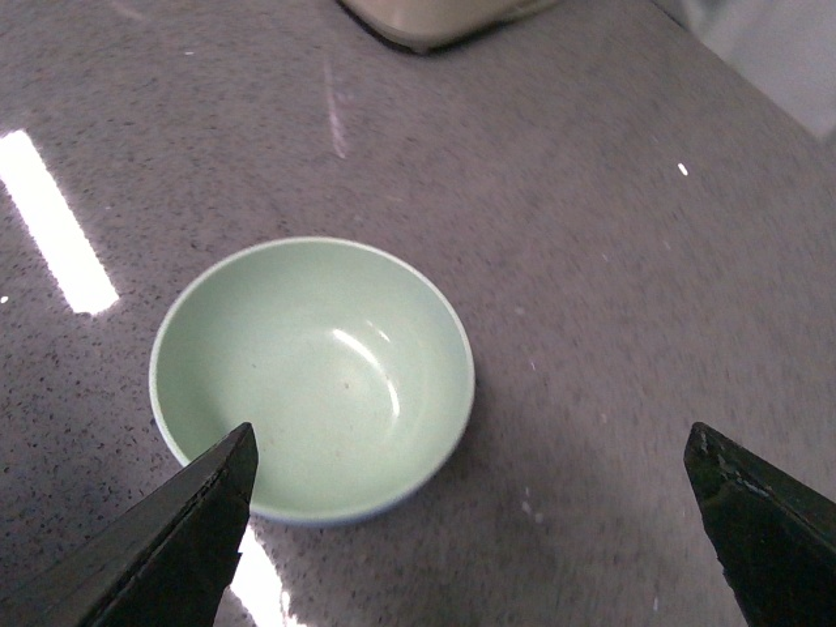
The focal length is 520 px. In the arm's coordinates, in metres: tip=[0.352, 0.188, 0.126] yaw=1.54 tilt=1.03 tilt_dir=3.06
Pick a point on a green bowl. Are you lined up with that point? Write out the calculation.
Green bowl: pixel (318, 340)
Spot straight below the gripper: (398, 537)
Gap right in the image: about -0.048 m
Gap up in the image: about 0.097 m
Image right, in the arm's axes = (cos(yaw), sin(yaw)) = (cos(1.54), sin(1.54)) = (0.031, 1.000)
Image up, in the arm's axes = (-sin(yaw), cos(yaw)) = (-1.000, 0.031)
Move = gap right * image right + gap up * image up = -0.048 * (0.031, 1.000) + 0.097 * (-1.000, 0.031) = (-0.098, -0.045) m
Goal = tip + move = (0.352, 0.188) + (-0.098, -0.045) = (0.254, 0.143) m
Distance to move = sqrt((-0.098)^2 + (-0.045)^2) = 0.108 m
Lined up (within 0.02 m)? 0.108 >= 0.02, so no
